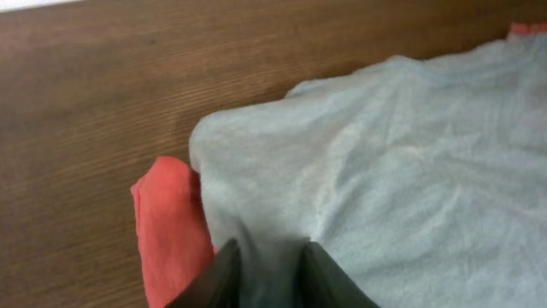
| depth offset the spot at pixel column 98, row 132 relative to the spot at pixel column 546, row 200 (centimetres) | 3 |
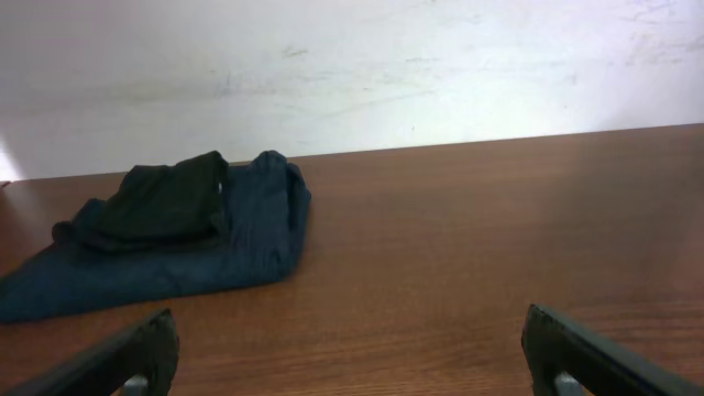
| depth offset the spot at pixel column 378, row 191 relative to the spot at pixel column 55, row 315 (centimetres) | 18 |
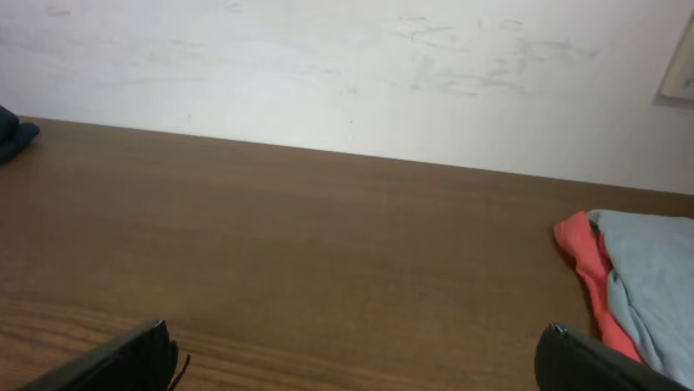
| depth offset the spot at pixel column 192, row 149 relative to the spot at pixel column 505, row 271 (centimetres) | 22 |
